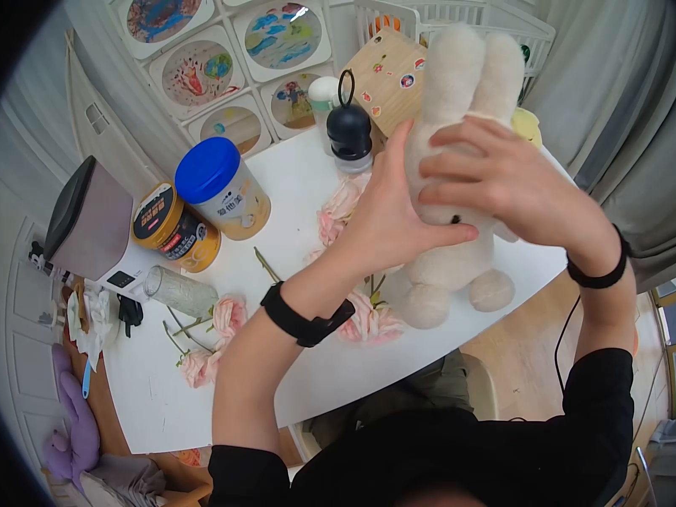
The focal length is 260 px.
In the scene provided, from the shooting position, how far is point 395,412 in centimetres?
44.5

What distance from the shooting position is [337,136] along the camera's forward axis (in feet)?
1.353

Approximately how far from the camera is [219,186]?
0.374 meters

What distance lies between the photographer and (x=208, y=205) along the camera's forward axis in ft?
1.287

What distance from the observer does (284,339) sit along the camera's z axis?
21.7 centimetres

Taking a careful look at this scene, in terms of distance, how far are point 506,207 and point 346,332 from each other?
27.1cm

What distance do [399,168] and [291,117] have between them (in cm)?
156.7

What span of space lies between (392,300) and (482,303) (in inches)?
5.52

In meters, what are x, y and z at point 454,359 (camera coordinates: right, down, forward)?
(0.275, 0.256, 0.539)

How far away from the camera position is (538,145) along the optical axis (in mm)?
348

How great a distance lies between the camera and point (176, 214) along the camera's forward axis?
383mm

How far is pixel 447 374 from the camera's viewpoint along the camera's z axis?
50.9 cm

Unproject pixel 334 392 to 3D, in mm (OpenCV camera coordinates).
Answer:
(-10, 224, 376)

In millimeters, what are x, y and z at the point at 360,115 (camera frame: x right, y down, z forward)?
(33, -229, 385)

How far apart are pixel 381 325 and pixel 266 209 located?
327mm

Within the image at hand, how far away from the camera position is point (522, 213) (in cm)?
15.2

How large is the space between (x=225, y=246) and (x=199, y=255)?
0.071 meters

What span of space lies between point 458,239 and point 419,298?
0.110 metres
